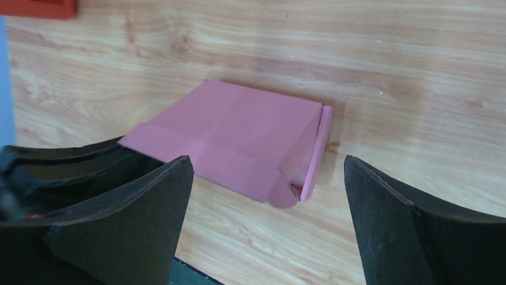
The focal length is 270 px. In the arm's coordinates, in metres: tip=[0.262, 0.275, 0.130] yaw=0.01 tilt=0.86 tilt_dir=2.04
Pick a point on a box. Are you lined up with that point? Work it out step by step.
Box: at (236, 125)
Where the gripper would land, going straight down: (286, 150)
Error right in the picture ≈ -0.044 m
Error up in the picture ≈ 0.014 m
Picture right, in the arm's axes = (cos(yaw), sin(yaw)) = (cos(0.01), sin(0.01)) = (1.000, 0.010)
Picture up, in the arm's axes = (-sin(yaw), cos(yaw)) = (-0.010, 1.000)
Move = error right × picture right + error up × picture up = -0.044 × (1.000, 0.010) + 0.014 × (-0.010, 1.000) = (-0.044, 0.014) m
New position = tip + move = (0.262, 0.275) + (-0.044, 0.014) = (0.218, 0.289) m
Distance to move = √((-0.044)² + 0.014²) = 0.046 m
Lined up (within 0.02 m)? 0.046 ≥ 0.02, so no
